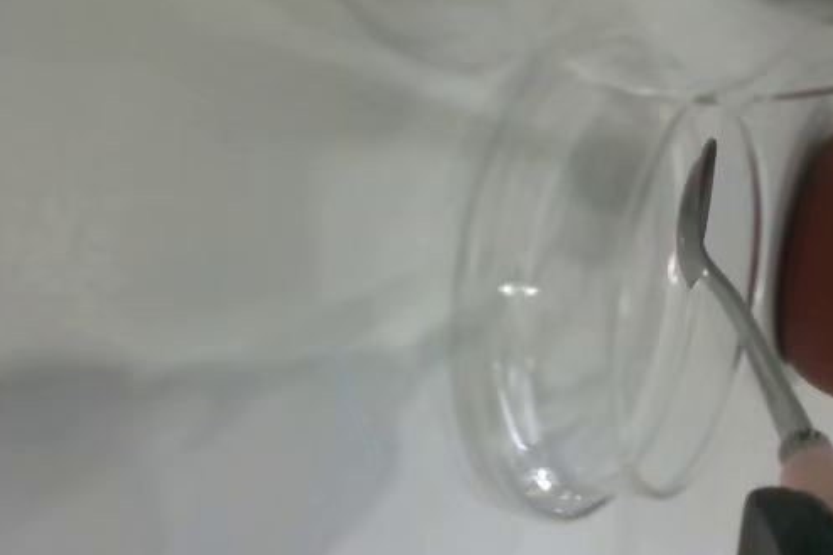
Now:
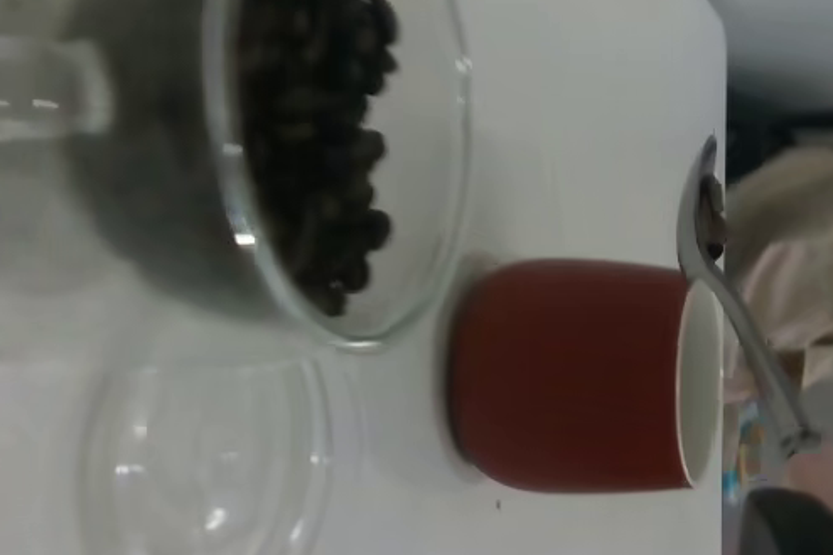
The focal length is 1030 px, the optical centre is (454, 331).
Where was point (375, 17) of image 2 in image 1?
out of view
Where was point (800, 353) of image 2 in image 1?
out of view
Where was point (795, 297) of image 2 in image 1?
out of view
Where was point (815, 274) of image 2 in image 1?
out of view
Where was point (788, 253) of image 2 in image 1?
out of view
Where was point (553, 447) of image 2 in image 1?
out of view
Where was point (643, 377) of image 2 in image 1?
out of view
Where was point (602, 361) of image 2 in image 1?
out of view
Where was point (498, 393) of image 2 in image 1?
out of view
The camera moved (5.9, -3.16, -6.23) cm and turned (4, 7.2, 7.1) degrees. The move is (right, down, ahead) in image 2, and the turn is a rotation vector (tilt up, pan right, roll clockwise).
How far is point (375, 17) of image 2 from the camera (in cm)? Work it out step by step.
In image 1: out of view, so can't triangulate
Depth ≈ 20.0 cm
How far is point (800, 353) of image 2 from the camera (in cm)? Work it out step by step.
In image 1: out of view, so can't triangulate
Depth ≈ 112.6 cm
